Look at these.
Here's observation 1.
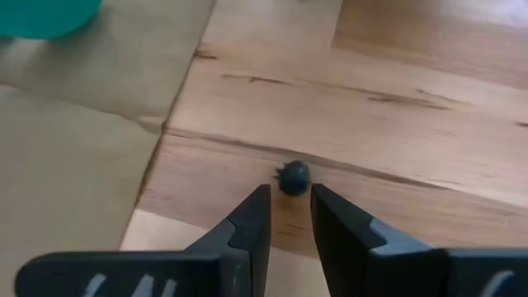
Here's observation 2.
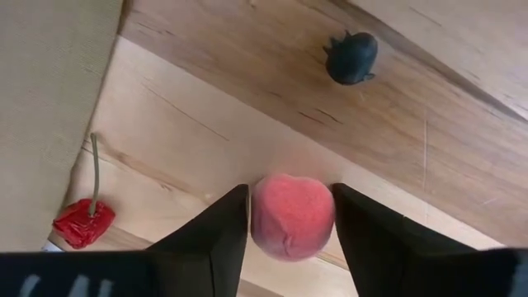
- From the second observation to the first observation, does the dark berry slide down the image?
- yes
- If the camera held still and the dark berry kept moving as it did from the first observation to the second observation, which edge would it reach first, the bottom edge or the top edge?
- the top edge
